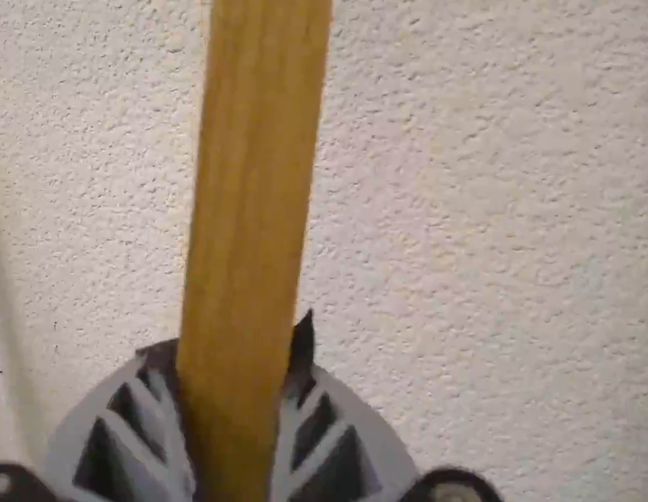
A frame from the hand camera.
Input: Which one is more in the foreground, point (567,453) or point (300,409)?
Output: The nearer one is point (300,409).
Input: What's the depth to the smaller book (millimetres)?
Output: This photo doesn't show any smaller book.
